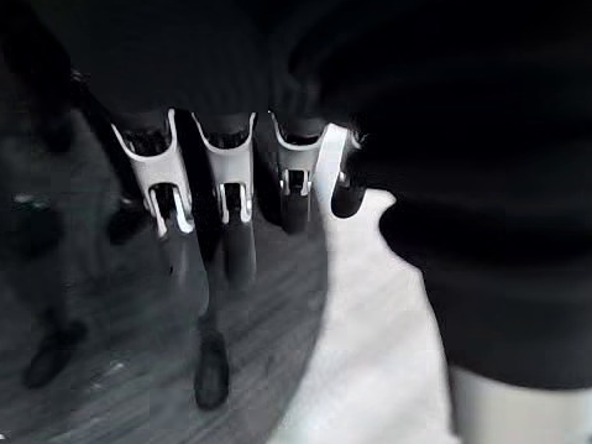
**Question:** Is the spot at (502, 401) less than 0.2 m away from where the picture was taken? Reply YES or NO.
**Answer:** YES.

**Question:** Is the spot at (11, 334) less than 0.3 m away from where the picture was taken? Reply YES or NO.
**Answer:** YES.

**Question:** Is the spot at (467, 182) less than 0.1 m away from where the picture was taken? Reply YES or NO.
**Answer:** YES.

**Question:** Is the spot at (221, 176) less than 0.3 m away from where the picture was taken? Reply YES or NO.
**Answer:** YES.

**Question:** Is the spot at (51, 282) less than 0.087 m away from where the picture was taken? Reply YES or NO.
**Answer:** NO.

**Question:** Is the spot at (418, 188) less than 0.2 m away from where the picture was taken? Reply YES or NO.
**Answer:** YES.

